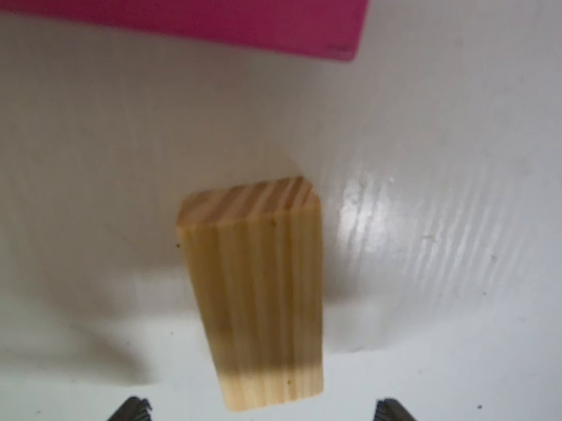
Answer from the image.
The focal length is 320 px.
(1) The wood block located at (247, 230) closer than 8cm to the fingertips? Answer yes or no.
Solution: yes
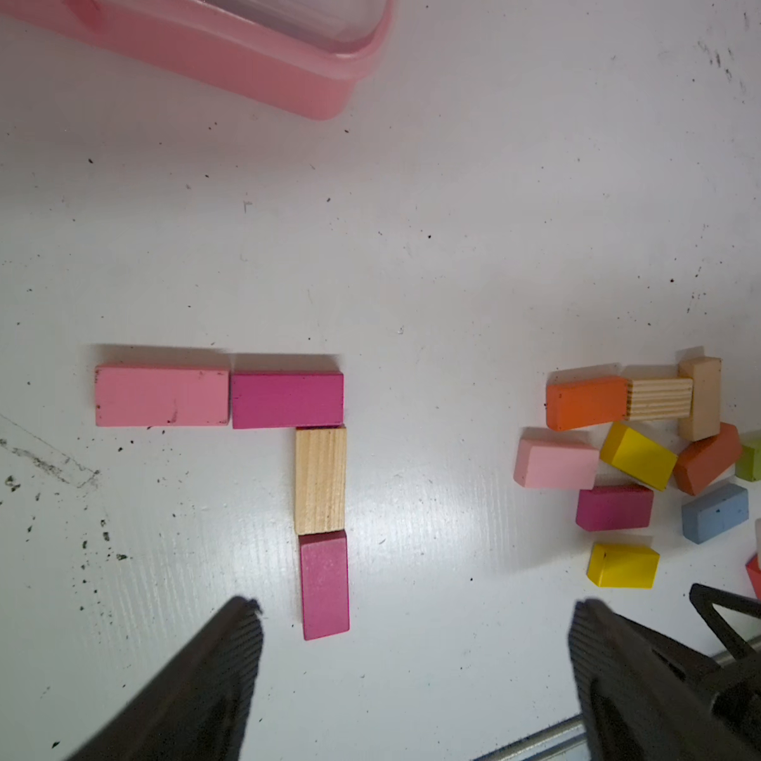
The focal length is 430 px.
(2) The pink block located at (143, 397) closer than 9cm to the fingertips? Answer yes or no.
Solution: no
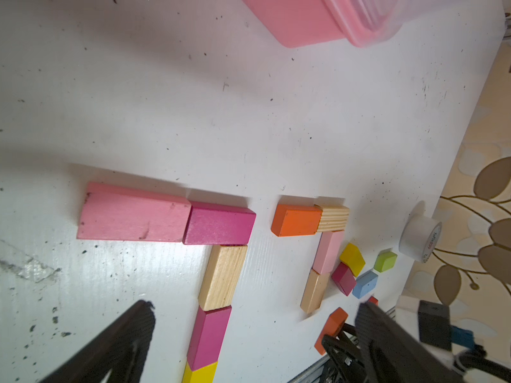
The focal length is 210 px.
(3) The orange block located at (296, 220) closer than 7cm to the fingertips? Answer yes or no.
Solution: no
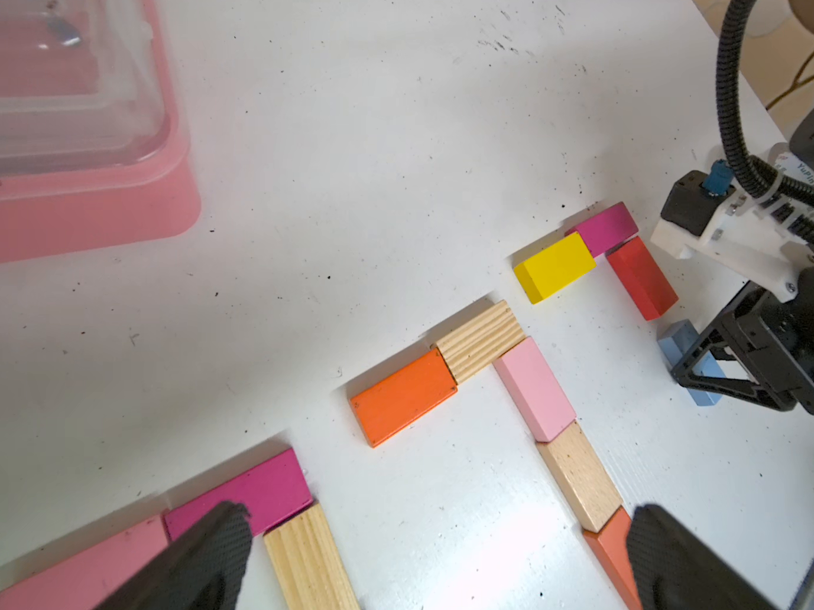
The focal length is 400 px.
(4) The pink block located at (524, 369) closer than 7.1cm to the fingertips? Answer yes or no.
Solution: no
